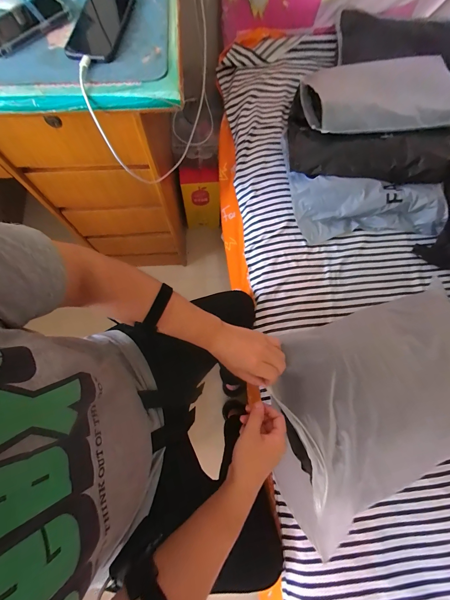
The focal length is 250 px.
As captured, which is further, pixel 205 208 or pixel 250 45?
pixel 205 208

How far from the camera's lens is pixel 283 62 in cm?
80.9

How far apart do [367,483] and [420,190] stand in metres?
0.686

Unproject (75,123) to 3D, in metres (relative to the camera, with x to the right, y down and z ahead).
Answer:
(-0.285, -0.335, 0.483)

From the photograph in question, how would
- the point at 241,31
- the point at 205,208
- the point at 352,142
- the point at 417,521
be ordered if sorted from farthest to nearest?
the point at 205,208
the point at 241,31
the point at 352,142
the point at 417,521

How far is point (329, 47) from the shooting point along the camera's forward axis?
2.614 ft

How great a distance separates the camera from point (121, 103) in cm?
40.0

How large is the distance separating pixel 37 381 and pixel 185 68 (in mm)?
1121

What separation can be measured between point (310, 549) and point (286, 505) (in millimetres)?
80

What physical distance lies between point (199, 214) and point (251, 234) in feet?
1.580

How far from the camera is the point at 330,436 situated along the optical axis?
396 mm

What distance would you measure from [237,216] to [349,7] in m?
0.641

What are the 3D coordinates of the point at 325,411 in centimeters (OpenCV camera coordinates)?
(16.2, 18.0, 41.3)

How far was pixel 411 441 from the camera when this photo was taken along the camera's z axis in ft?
1.284

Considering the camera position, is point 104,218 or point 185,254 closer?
point 104,218

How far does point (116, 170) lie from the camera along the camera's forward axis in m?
0.611

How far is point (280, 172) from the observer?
2.365ft

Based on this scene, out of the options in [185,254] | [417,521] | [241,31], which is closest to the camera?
[417,521]

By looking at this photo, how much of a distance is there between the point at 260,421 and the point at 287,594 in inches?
16.06

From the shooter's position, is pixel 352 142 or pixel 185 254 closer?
pixel 352 142

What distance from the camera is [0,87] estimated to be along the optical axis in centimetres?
38.4

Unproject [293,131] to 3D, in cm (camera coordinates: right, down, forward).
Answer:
(18.3, -45.5, 70.0)

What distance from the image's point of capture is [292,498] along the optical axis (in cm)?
53.5
